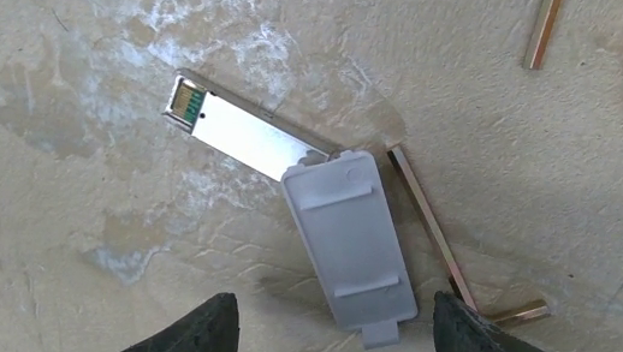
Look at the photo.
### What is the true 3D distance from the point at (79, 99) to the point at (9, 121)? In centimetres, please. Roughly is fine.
It's about 3 centimeters.

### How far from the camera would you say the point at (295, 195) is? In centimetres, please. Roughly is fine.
14 centimeters from the camera.

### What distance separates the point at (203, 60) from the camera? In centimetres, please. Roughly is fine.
About 15 centimeters.

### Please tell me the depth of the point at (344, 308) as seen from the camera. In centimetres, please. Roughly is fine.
The point at (344, 308) sits about 15 centimeters away.

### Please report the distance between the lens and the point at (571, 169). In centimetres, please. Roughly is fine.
Close to 13 centimeters.

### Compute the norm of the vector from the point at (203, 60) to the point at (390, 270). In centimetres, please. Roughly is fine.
The distance is about 8 centimeters.

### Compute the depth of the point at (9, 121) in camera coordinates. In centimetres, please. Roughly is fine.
Looks like 17 centimeters.

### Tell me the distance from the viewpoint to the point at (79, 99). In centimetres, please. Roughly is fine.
It's 16 centimeters away.

